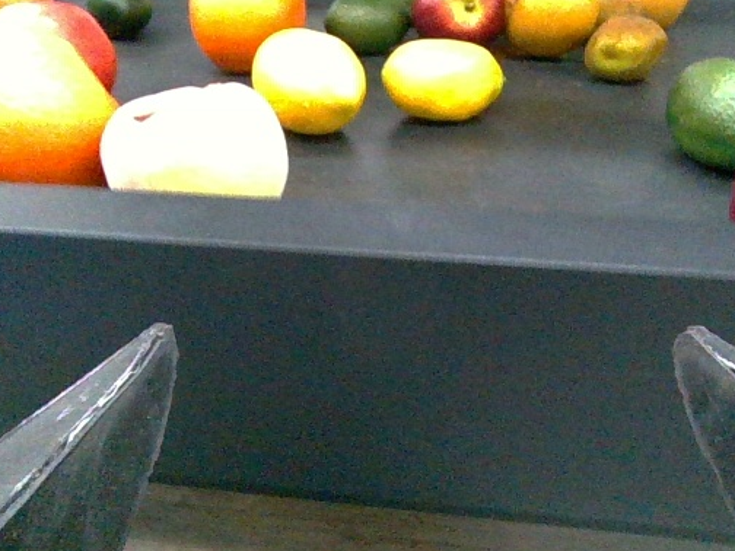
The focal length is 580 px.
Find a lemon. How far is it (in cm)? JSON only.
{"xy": [308, 79], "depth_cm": 35.1}
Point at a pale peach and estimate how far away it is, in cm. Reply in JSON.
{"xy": [196, 142], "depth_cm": 22.4}
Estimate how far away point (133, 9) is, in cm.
55.8
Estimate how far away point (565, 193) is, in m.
0.32
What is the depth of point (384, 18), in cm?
49.9
